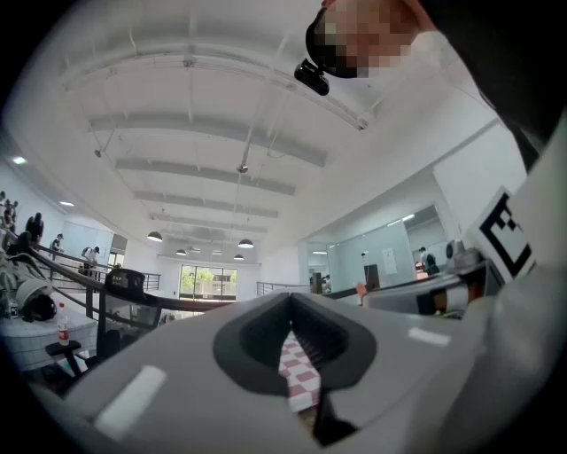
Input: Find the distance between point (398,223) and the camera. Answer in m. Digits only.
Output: 2.80
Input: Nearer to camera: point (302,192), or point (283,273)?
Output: point (302,192)
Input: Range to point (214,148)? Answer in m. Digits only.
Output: 2.41
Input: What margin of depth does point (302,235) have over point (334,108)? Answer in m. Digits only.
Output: 1.99
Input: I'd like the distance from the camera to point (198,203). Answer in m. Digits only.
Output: 4.01
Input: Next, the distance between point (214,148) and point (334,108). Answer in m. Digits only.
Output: 2.39
